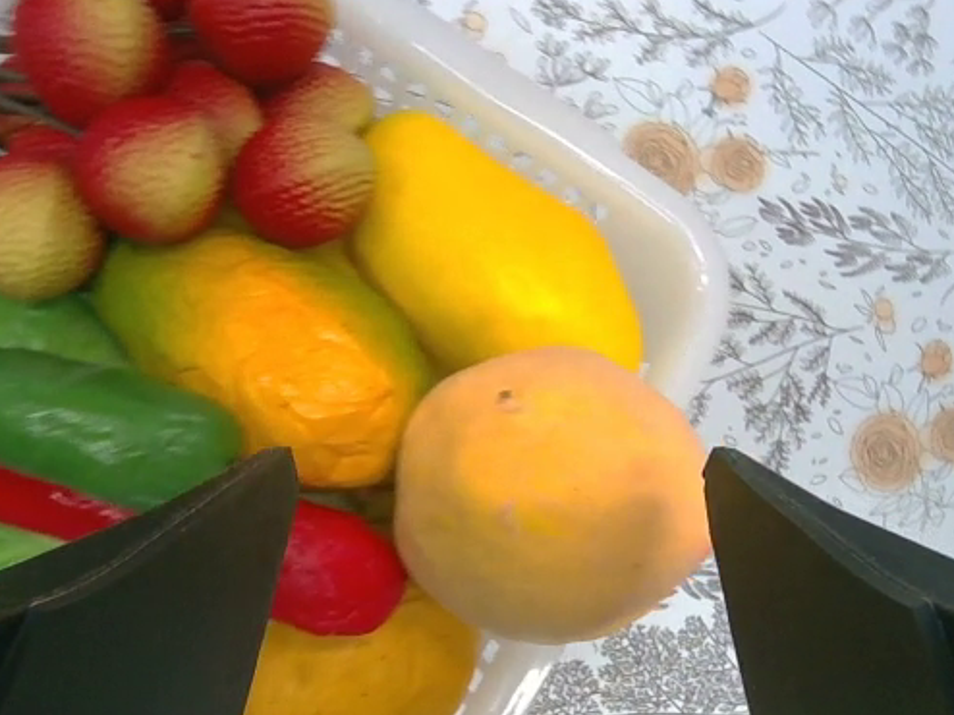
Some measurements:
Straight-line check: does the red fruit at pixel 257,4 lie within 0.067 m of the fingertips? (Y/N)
N
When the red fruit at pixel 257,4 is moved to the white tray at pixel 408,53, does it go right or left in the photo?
right
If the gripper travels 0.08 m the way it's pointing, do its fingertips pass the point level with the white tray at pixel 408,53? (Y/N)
N
